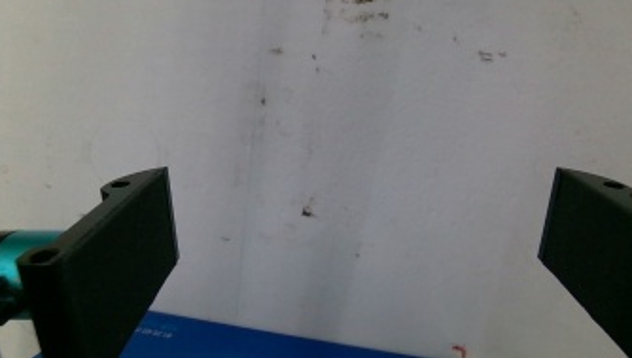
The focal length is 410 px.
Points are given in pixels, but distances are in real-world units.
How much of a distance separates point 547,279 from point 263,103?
0.692 ft

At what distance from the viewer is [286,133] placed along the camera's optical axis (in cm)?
26.1

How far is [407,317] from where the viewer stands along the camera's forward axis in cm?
26.9

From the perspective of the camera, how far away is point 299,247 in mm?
270

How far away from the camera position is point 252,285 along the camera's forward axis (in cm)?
27.7

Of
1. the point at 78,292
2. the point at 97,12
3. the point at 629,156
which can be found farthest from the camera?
the point at 97,12

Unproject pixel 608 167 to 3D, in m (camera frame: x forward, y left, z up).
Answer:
(0.244, -0.177, 0.007)

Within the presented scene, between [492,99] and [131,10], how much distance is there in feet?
0.762

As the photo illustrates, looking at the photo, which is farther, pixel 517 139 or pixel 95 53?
pixel 95 53

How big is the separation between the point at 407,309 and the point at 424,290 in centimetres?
1.7

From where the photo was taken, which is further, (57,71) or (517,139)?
(57,71)

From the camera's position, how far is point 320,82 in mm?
254

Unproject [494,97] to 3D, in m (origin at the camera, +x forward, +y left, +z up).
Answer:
(0.245, -0.108, 0.049)

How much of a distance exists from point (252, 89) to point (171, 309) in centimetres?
16.1

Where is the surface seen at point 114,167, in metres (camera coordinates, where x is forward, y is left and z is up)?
(0.277, 0.135, 0.008)

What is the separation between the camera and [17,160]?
0.931 feet

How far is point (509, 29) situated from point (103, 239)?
0.809ft

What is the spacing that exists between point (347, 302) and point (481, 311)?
0.087 metres

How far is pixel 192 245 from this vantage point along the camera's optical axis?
27.8cm

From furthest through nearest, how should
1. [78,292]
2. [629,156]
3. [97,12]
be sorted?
[97,12] → [629,156] → [78,292]

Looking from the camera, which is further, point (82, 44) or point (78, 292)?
point (82, 44)

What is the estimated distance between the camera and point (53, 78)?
0.895 ft

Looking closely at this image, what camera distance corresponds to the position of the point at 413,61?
9.72 inches
